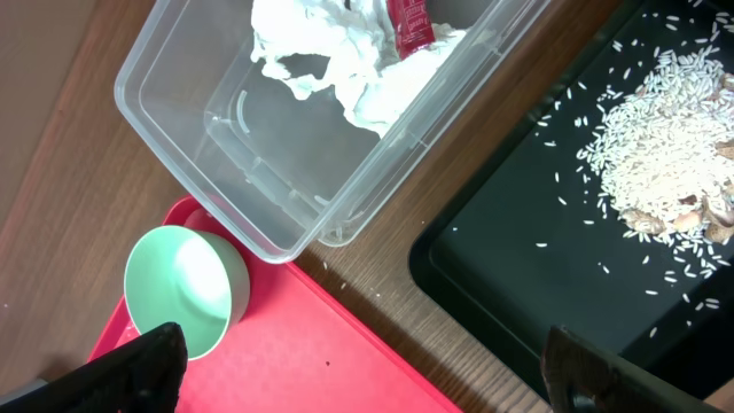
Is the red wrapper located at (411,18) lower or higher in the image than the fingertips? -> In the image, the red wrapper located at (411,18) appears higher than the fingertips.
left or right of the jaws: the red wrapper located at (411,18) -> Right for the red wrapper located at (411,18).
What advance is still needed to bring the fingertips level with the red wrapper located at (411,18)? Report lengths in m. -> Close to 0.214 m.
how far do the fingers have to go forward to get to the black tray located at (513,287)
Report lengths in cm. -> The black tray located at (513,287): 15.8 cm.
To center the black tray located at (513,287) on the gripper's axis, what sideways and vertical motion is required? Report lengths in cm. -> The alignment correction needed for the black tray located at (513,287) in the end effector's frame is 11.2 cm to the right and 10.1 cm down.
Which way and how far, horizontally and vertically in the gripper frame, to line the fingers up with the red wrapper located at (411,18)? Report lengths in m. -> Move 0.031 m to the right and 0.082 m up.
